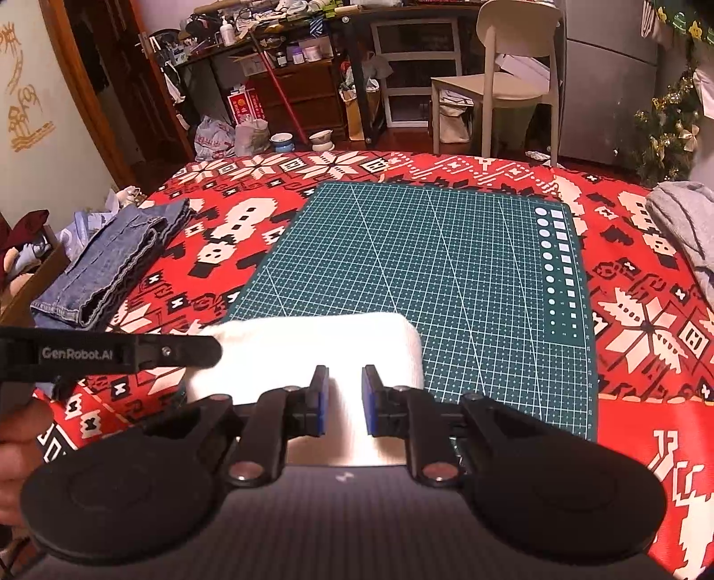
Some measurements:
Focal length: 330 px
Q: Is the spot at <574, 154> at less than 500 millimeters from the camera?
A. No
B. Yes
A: A. No
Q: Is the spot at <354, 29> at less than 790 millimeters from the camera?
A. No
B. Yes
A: A. No
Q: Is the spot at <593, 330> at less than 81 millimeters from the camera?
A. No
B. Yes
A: A. No
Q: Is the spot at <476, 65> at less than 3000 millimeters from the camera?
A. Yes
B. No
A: A. Yes
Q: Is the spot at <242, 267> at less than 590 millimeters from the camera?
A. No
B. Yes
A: B. Yes
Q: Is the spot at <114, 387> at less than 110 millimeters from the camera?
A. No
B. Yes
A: A. No
